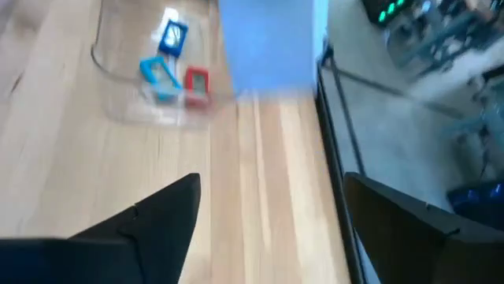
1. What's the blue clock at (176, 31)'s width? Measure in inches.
1.3 in
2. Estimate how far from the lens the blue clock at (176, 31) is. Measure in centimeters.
42.4 cm
